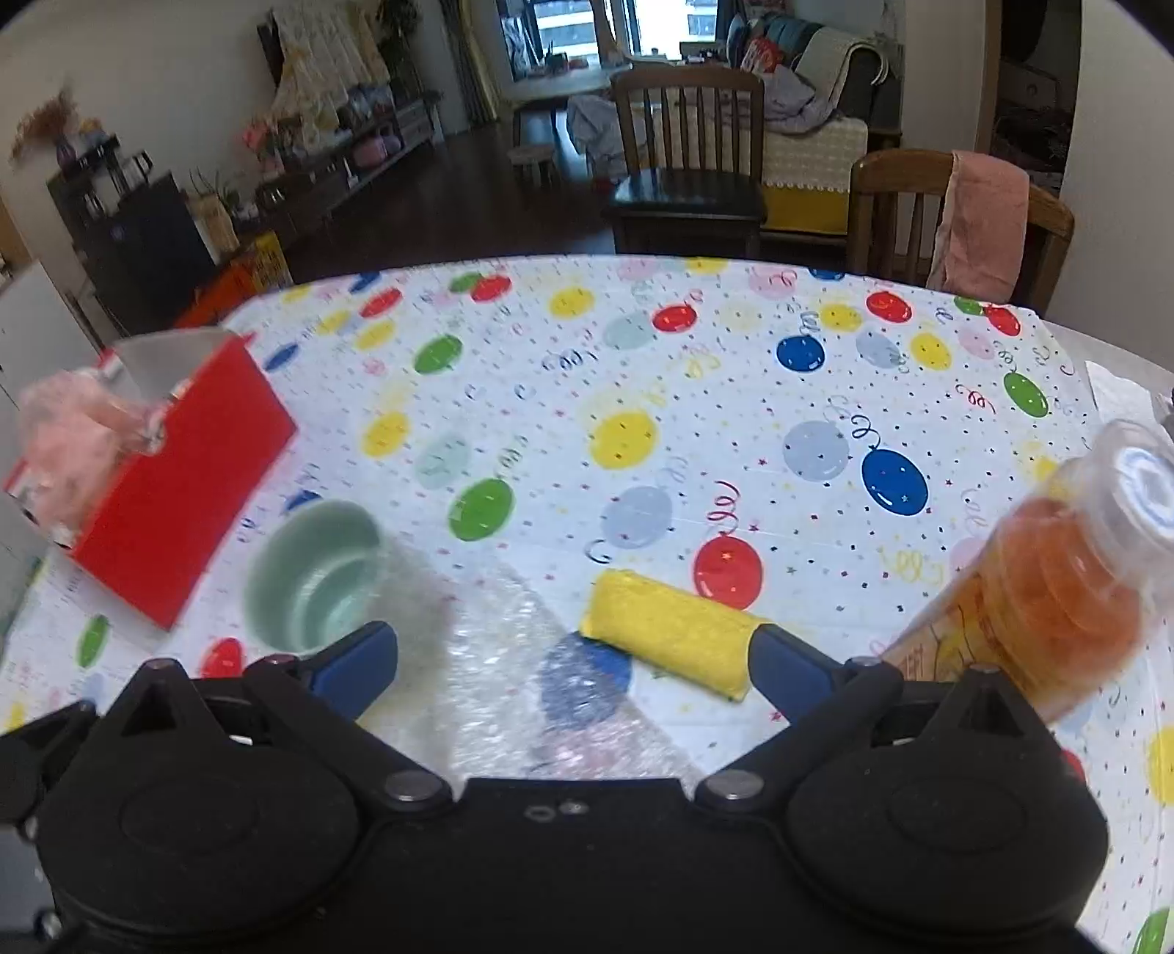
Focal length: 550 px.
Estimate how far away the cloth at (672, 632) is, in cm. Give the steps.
Physical size: about 3.6 cm
Opposite edges: (660, 666), (688, 593)
Apparent size = sqrt((688 - 660)^2 + (666 - 593)^2) = 78 px
Distance = focal length * physical size / apparent size = 550 * 3.6 / 78 = 25.4 cm
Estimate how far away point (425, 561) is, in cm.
30.5
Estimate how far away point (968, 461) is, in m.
0.285
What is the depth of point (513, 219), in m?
2.320
